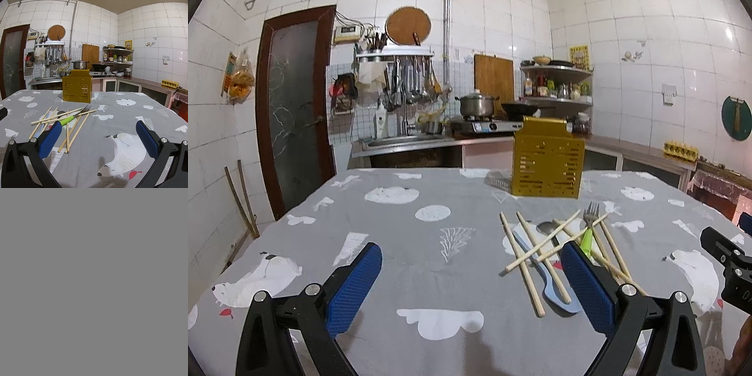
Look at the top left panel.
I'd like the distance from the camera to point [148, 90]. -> About 119.0cm
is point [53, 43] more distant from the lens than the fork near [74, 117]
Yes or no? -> Yes
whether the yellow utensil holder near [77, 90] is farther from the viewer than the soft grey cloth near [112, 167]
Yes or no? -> Yes
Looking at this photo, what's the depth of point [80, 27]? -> About 156.7cm
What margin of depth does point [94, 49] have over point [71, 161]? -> About 172.7cm
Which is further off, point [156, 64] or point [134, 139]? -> Point [156, 64]
